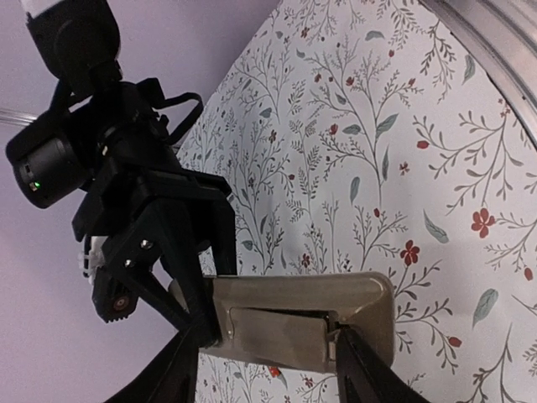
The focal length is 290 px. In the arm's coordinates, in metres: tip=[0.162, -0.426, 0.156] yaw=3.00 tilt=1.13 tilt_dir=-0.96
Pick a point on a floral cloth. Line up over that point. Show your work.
Floral cloth: pixel (370, 150)
Going straight down, the gripper lands at: (325, 335)
Gap right in the image ≈ -0.048 m (measured in the arm's xy plane; from this camera angle, the point appears right of the landing spot)
Gap up in the image ≈ 0.137 m
Image right, in the arm's axes = (cos(yaw), sin(yaw)) = (cos(3.00), sin(3.00)) = (-0.990, 0.141)
Image up, in the arm's axes = (-sin(yaw), cos(yaw)) = (-0.141, -0.990)
Move = gap right × image right + gap up × image up = -0.048 × (-0.990, 0.141) + 0.137 × (-0.141, -0.990) = (0.028, -0.142) m
Target = tip + move = (0.162, -0.426) + (0.028, -0.142) = (0.190, -0.568) m
Length of the move = √(0.028² + (-0.142)²) = 0.145 m
Lined up to begin with (within 0.02 m)? 0.145 ≥ 0.02, so no
